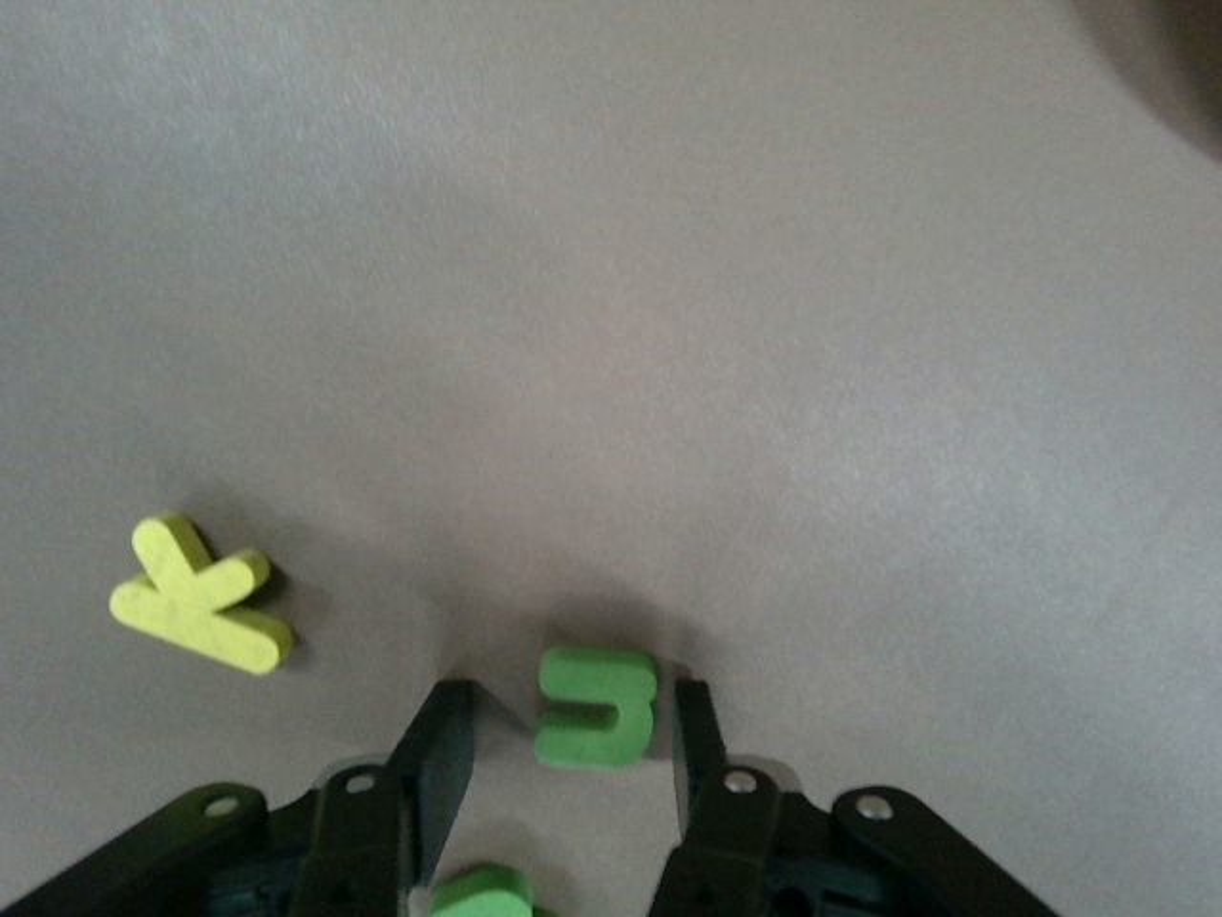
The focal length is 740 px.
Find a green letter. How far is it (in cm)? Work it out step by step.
Position in the image: (596, 705)
Opposite edges: (592, 767), (600, 649)
Apparent size = sqrt((600 - 592)**2 + (767 - 649)**2) = 118 px
Physical size ~ 2.4 cm
Distance = focal length * physical size / apparent size = 740 * 2.4 / 118 = 15.1 cm
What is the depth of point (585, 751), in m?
0.149
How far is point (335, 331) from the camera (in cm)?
14.3
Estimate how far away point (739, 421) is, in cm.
15.0
